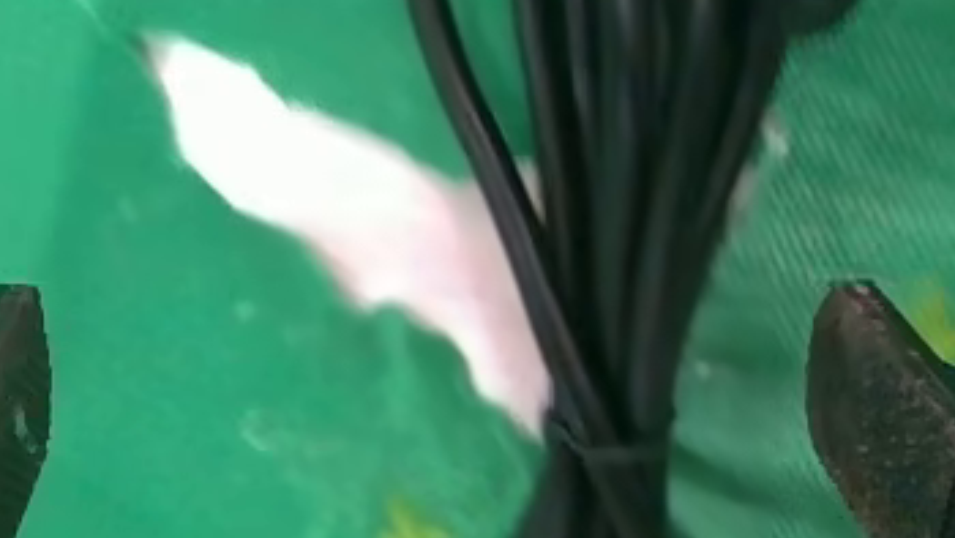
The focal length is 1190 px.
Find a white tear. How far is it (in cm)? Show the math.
Location: (358, 200)
Opposite edges: (319, 263), (402, 151)
Size in the image = sqrt((402 - 319)**2 + (263 - 151)**2) = 139 px
True size ~ 2.5 cm
Depth = focal length * true size / size in the image = 1190 * 2.5 / 139 = 21.4 cm
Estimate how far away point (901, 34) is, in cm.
17.1
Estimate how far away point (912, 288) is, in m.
0.177
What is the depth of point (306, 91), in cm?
20.5
